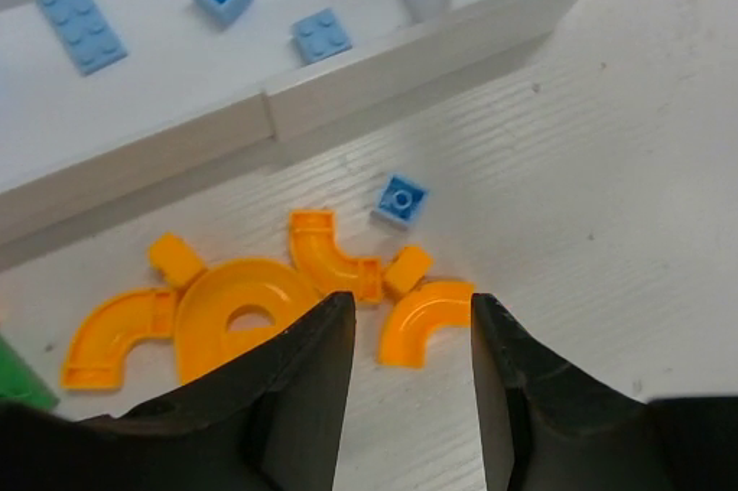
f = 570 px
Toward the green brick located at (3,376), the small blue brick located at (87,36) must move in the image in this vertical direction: down.
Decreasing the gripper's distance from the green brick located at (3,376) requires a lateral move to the left.
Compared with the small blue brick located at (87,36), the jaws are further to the right in the image.
